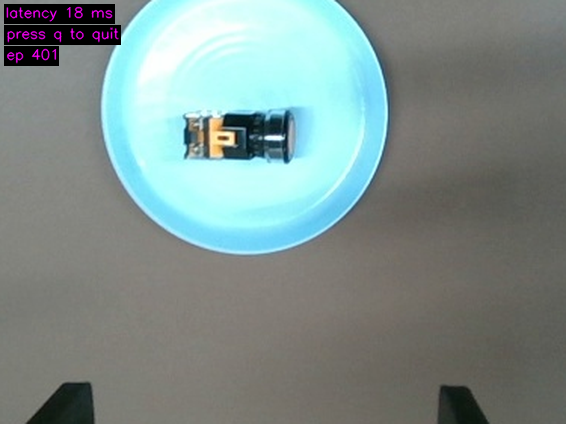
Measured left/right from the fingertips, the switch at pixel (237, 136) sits 1 in left.
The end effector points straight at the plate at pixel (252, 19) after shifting 1 in left and 6 in up.
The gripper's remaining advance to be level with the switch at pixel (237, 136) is 8 in.
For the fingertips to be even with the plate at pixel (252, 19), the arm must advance 9 in.
